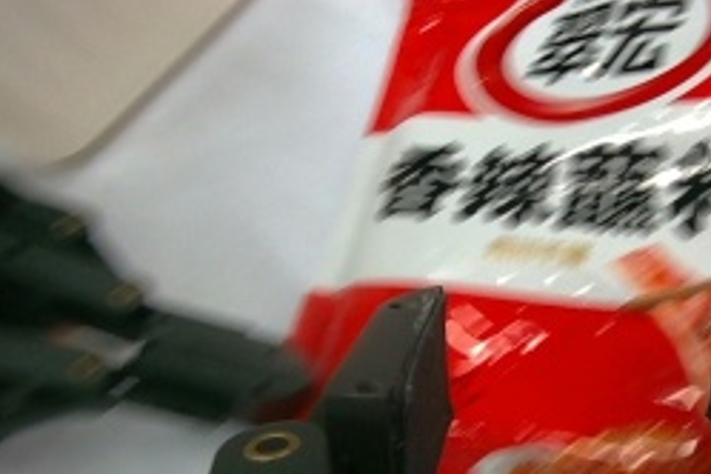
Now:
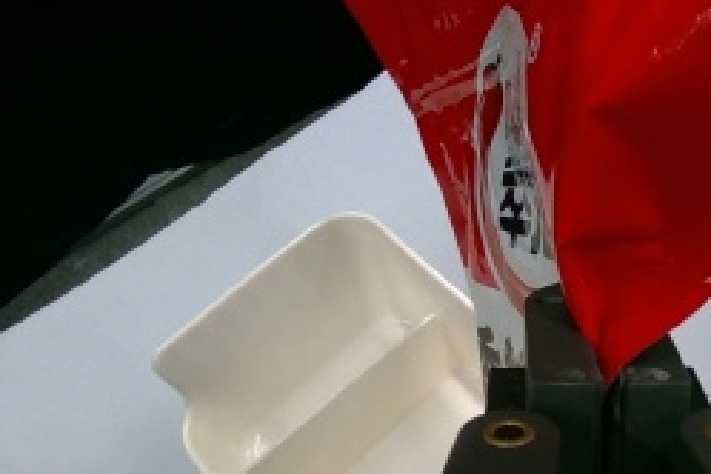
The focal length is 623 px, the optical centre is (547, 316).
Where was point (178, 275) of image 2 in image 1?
out of view
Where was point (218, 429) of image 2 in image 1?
out of view
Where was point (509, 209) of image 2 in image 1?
moved
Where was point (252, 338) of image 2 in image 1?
out of view
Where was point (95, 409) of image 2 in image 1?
out of view
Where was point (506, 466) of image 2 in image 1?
on the gripper
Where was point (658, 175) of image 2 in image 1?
moved
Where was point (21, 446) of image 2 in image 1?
out of view
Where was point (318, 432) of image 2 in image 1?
out of view
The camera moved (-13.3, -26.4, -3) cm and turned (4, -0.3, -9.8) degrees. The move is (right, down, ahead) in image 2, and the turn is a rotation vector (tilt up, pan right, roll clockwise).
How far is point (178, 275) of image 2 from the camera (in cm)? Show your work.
Same point in image 1: out of view, so can't triangulate
Depth by eye ≈ 42.5 cm
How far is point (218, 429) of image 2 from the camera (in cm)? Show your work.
Same point in image 1: out of view, so can't triangulate
Depth by eye ≈ 32.4 cm
